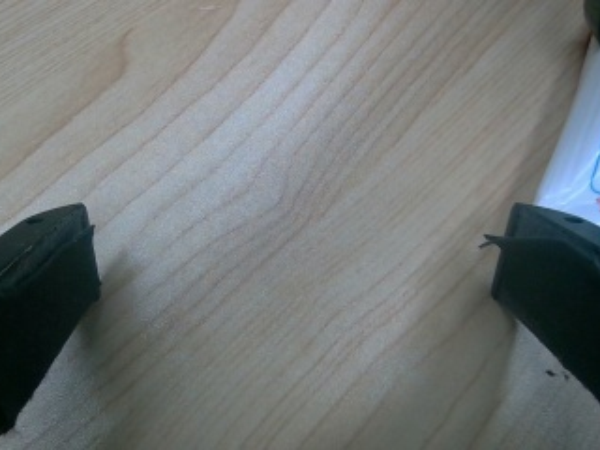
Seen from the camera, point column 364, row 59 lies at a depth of 126 millimetres.
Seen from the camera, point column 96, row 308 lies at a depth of 92 millimetres.
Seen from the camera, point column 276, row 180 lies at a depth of 108 millimetres.
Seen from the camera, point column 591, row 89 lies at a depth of 112 millimetres.
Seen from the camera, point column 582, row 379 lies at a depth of 72 millimetres.
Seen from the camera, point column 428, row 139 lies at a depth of 117 millimetres.
